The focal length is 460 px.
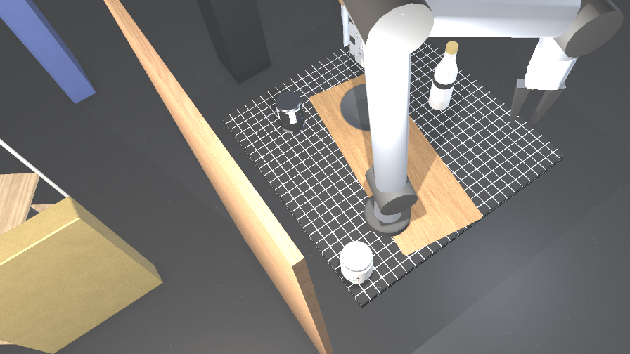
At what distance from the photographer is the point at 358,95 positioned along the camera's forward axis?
4.602 feet

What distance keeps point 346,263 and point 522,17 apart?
0.622 meters

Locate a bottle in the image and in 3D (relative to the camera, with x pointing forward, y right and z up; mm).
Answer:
(444, 79), at (1246, 349, 264)

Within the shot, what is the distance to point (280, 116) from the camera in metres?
1.312

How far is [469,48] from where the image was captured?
256.2cm

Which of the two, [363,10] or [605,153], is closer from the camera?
[363,10]

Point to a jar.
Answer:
(356, 262)

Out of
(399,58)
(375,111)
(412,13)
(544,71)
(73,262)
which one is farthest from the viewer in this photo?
(73,262)

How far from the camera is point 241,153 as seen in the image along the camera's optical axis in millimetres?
2350

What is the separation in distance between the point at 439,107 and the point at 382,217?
41.7cm

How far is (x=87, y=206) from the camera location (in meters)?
2.274

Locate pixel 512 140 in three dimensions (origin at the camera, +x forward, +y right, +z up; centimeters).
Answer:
(129.6, 55.2, 10.3)

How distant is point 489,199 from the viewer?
121.5 cm

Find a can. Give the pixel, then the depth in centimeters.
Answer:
(290, 112), 127.4 centimeters

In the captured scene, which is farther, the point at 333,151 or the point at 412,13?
the point at 333,151

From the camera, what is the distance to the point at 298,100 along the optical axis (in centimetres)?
128.6

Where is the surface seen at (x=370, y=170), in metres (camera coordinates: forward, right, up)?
(1.065, 0.127, 0.015)

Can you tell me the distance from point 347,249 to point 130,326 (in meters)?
1.330

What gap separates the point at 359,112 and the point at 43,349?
1.592 metres

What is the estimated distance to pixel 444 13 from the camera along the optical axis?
60.3 centimetres
